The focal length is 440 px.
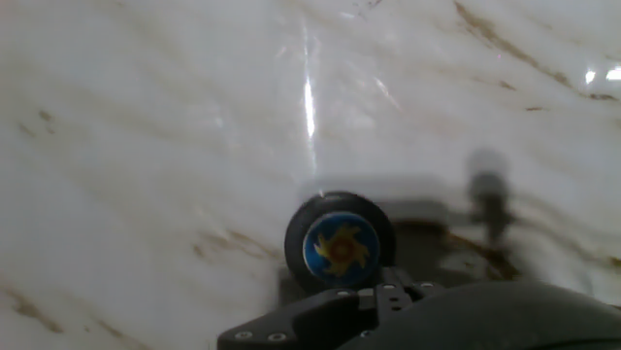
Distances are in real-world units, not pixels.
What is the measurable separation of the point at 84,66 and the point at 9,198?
0.356ft

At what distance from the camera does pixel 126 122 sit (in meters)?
0.308

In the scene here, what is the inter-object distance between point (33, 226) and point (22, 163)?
0.045 m

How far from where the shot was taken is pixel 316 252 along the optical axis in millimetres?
284

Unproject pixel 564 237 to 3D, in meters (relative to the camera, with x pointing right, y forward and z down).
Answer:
(0.175, 0.311, 0.043)

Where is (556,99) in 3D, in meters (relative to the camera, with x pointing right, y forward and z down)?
(0.165, 0.304, -0.053)

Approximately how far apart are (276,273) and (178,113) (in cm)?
13.3

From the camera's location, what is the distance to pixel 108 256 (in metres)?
0.315

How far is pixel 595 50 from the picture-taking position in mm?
301

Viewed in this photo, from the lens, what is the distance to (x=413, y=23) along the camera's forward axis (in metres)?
0.302

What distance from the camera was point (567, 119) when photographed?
30.5 centimetres

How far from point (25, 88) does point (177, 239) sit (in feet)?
0.485

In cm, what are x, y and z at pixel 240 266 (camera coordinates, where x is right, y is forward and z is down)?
(-5.5, 31.5, 6.5)

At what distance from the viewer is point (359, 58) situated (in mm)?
304

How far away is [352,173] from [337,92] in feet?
0.188

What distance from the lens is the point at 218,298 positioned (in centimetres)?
31.7

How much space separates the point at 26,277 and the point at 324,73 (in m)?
0.258

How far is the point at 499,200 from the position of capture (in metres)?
0.310
